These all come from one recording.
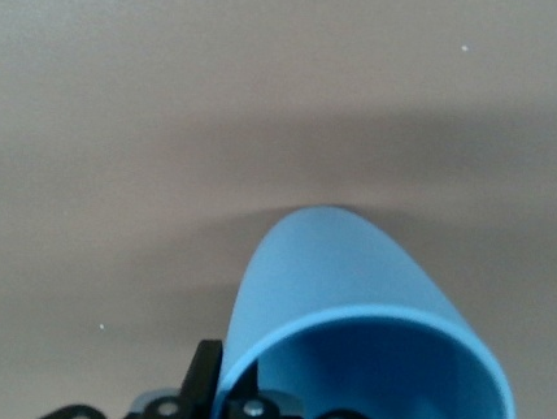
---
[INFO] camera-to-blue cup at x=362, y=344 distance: 21.6 cm
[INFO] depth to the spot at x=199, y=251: 22.6 cm
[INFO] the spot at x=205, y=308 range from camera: 23.5 cm
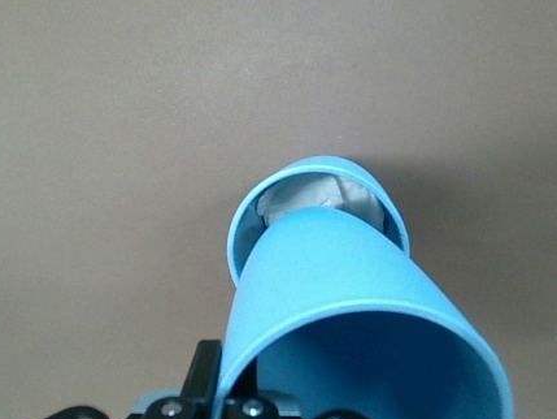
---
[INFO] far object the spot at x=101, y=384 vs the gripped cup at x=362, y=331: the spot at x=101, y=384
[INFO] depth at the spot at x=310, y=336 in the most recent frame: 22.6 cm
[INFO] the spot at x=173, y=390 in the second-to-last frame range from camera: 12.8 cm
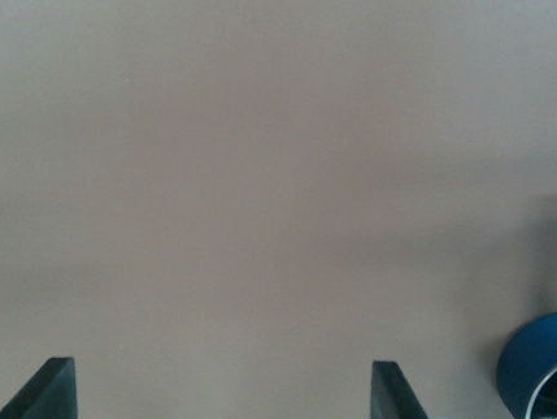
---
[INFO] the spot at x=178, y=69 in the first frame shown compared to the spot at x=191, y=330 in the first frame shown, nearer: the spot at x=178, y=69 in the first frame shown
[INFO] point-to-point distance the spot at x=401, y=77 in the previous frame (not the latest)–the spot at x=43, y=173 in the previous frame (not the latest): 25.6 cm
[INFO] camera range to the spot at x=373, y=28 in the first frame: 19.8 cm
